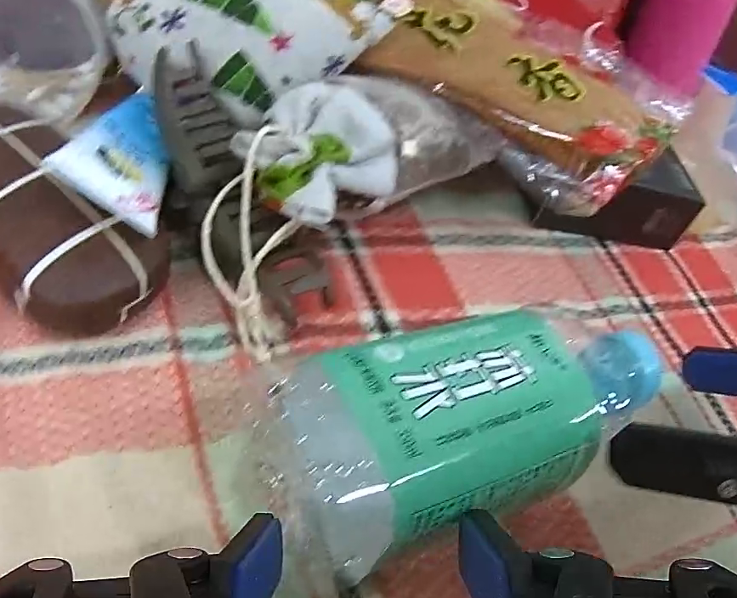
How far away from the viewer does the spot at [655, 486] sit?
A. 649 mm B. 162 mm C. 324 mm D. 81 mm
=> B. 162 mm
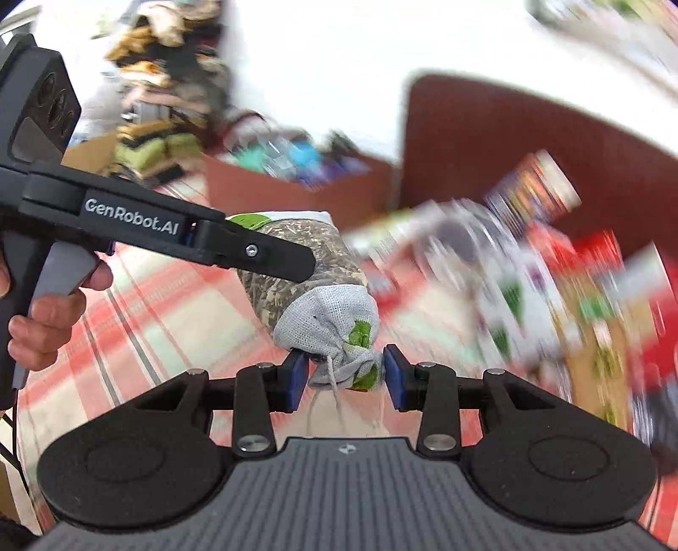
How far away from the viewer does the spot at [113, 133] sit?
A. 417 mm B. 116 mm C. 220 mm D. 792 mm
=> D. 792 mm
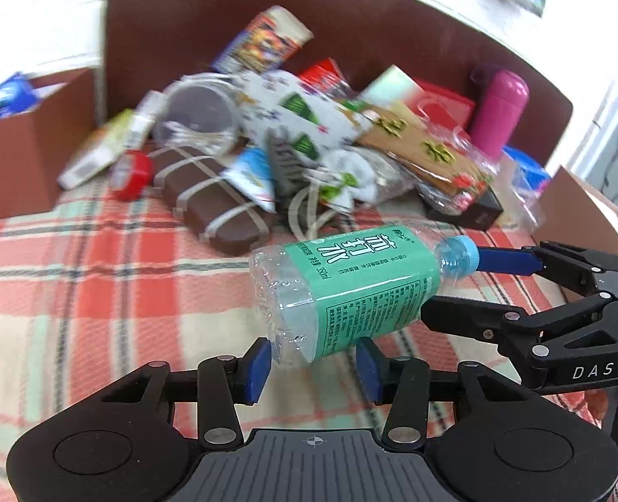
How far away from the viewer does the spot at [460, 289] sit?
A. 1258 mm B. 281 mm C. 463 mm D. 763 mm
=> B. 281 mm
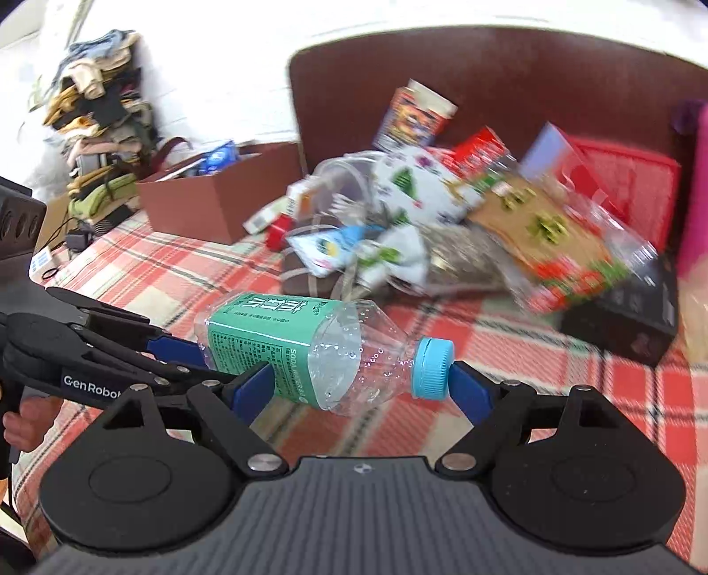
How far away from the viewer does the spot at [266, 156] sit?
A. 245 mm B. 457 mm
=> B. 457 mm
